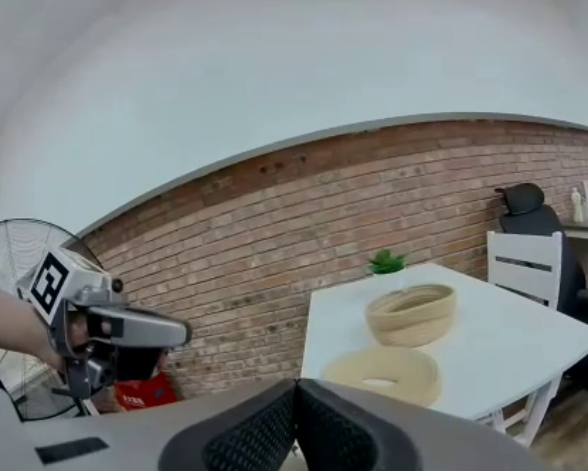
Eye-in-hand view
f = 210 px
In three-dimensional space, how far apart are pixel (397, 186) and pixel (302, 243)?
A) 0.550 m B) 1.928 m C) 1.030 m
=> A) 0.550 m
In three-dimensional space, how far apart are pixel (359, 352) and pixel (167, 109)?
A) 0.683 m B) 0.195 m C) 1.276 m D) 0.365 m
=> C) 1.276 m
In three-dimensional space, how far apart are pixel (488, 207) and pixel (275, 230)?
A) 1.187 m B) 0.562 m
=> A) 1.187 m
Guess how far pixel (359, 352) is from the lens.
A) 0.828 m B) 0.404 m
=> B) 0.404 m
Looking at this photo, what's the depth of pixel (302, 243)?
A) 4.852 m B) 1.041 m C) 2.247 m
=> B) 1.041 m
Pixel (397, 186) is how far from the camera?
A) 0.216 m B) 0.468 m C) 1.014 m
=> C) 1.014 m
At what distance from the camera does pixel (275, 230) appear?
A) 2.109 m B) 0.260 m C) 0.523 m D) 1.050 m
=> D) 1.050 m
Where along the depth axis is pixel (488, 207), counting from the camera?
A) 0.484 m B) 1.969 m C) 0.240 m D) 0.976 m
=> D) 0.976 m
